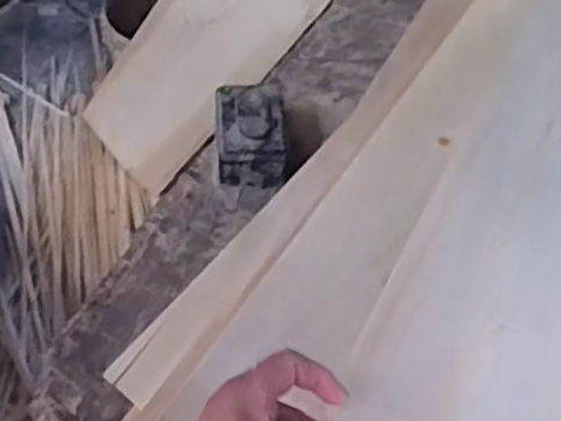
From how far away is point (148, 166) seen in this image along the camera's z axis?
1.72m

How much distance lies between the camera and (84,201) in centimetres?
173.4

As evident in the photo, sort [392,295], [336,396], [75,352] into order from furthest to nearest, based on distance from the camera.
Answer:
[75,352] → [392,295] → [336,396]

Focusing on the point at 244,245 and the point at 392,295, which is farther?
the point at 244,245

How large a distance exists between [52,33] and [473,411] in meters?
2.00

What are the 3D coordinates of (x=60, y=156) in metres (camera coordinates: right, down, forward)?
(-0.541, -0.134, 1.829)

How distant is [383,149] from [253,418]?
1.203 feet

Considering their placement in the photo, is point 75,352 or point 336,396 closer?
point 336,396

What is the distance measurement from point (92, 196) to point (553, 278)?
131.3cm

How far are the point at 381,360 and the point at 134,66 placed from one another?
1212 mm

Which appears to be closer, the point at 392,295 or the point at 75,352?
the point at 392,295

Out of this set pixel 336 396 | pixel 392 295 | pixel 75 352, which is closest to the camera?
pixel 336 396

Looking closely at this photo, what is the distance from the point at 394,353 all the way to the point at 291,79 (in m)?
0.48

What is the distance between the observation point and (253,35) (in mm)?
1470

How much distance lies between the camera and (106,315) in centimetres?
72.5

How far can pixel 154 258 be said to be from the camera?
77.5 cm

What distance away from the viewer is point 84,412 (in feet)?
2.19

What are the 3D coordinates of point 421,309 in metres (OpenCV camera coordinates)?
(0.097, 0.067, 0.538)

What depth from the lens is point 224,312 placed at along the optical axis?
0.64 meters

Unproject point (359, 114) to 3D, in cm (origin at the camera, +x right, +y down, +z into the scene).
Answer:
(8.3, -10.3, 79.9)

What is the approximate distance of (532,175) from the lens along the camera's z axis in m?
0.67

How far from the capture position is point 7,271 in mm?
1629

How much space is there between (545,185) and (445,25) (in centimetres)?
27.5
